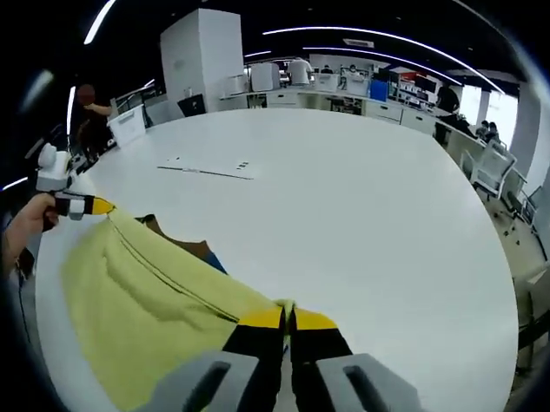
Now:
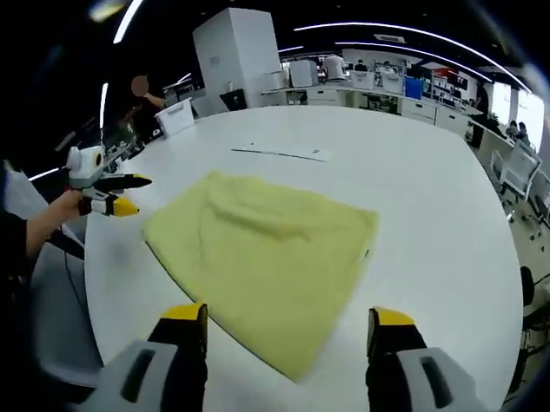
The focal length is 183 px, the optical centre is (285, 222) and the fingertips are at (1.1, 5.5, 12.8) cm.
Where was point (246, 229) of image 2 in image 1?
[131, 296]
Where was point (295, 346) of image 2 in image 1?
out of view
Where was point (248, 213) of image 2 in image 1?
[133, 278]
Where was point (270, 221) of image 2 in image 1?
[151, 293]
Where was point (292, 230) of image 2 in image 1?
[171, 308]
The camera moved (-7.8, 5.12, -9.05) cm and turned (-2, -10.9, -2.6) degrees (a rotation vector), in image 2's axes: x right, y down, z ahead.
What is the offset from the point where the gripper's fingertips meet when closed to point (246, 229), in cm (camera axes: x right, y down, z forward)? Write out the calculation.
In image 1: (131, 296)
Lens distortion: too large to triangulate
Estimated depth ≈ 24.4 cm
Right of the camera = (x − centre x) × depth ÷ focal length = (246 − 285) × 24.4 ÷ 183 = -5.2 cm
Down from the camera = (y − centre y) × depth ÷ focal length = (229 − 222) × 24.4 ÷ 183 = 0.9 cm
From the fingertips = (right, down, depth) − fingertips = (-5.2, 0.9, 24.4) − (1.1, 5.5, 12.8) = (-6.3, -4.6, 11.6) cm
Would closing now pinch that exact spot? no
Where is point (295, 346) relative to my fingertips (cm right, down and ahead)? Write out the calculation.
In image 1: out of view, so can't triangulate
Estimated depth ≈ 13.9 cm
Right of the camera ≈ 1.0 cm
Down from the camera ≈ 11.3 cm
From the fingertips = (right, down, depth) − fingertips = (1.0, 11.3, 13.9) − (1.1, 5.5, 12.8) = (-0.1, 5.8, 1.1) cm
Would closing now pinch that exact spot? no
